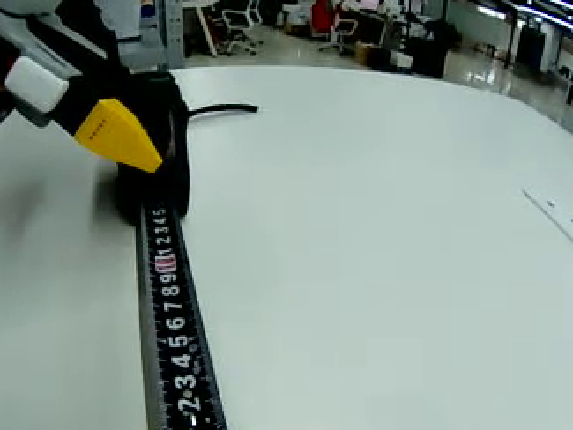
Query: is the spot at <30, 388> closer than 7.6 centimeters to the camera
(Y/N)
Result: N.
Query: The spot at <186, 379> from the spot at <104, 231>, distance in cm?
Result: Close to 13.5 centimeters.
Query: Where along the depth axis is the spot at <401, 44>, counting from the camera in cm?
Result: The depth is 430.9 centimeters.
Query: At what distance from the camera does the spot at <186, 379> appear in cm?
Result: 12.2 centimeters from the camera.
